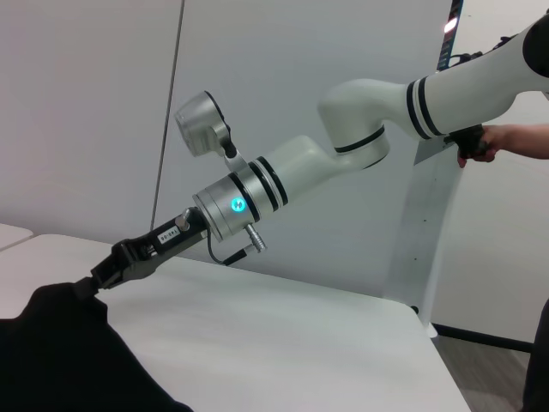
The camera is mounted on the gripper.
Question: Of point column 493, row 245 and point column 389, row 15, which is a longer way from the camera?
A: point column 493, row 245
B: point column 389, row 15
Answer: A

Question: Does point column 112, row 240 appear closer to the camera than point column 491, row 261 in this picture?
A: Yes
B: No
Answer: A

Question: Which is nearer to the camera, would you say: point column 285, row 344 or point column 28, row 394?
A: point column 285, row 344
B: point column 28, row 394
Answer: B

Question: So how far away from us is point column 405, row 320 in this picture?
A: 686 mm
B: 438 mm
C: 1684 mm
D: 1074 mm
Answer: A

